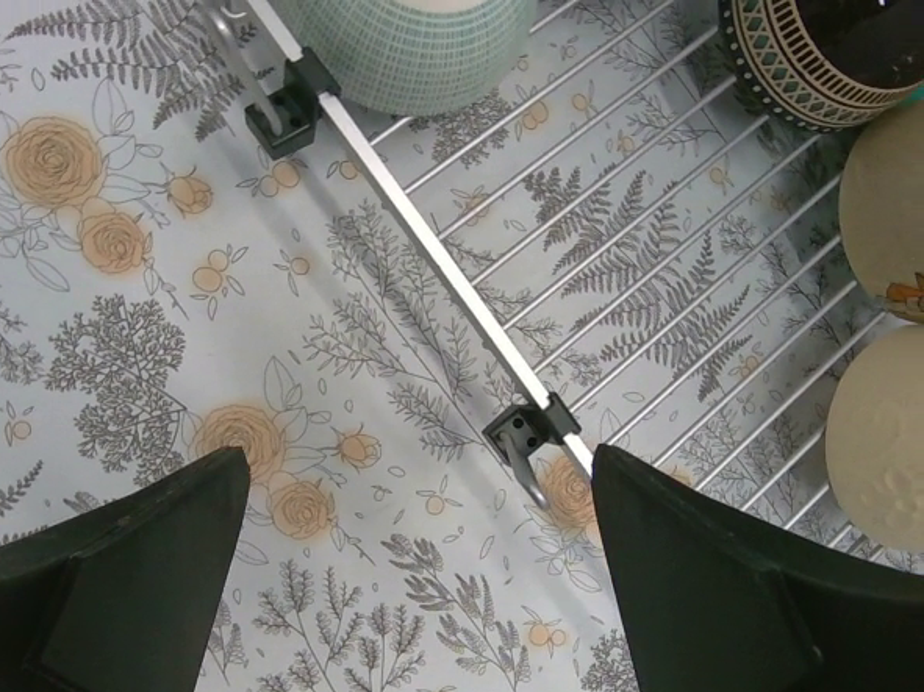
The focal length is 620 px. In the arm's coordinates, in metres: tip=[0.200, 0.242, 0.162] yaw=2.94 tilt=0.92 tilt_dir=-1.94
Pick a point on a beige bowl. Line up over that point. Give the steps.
Beige bowl: at (884, 172)
Going straight down, the gripper lands at: (355, 431)
Error right in the image ≈ 0.235 m
Error up in the image ≈ 0.119 m
Image right, in the arm's axes = (cos(yaw), sin(yaw)) = (cos(2.94), sin(2.94)) = (-0.980, 0.200)
Image up, in the arm's axes = (-sin(yaw), cos(yaw)) = (-0.200, -0.980)
Move = error right · image right + error up · image up = 0.235 · (-0.980, 0.200) + 0.119 · (-0.200, -0.980) = (-0.254, -0.070) m
Goal = tip + move = (0.200, 0.242) + (-0.254, -0.070) = (-0.054, 0.172) m
Distance to move = √((-0.254)² + (-0.070)²) = 0.263 m
Lined up already (within 0.02 m)? 0.263 ≥ 0.02, so no
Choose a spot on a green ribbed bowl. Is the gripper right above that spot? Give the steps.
Green ribbed bowl: at (401, 58)
Going straight down, the gripper lands at: (355, 431)
Error right in the image ≈ 0.007 m
Error up in the image ≈ 0.137 m
Image right, in the arm's axes = (cos(yaw), sin(yaw)) = (cos(2.94), sin(2.94)) = (-0.980, 0.200)
Image up, in the arm's axes = (-sin(yaw), cos(yaw)) = (-0.200, -0.980)
Move = error right · image right + error up · image up = 0.007 · (-0.980, 0.200) + 0.137 · (-0.200, -0.980) = (-0.034, -0.133) m
Goal = tip + move = (0.200, 0.242) + (-0.034, -0.133) = (0.166, 0.109) m
Distance to move = √((-0.034)² + (-0.133)²) = 0.137 m
Lined up (within 0.02 m)? 0.137 ≥ 0.02, so no
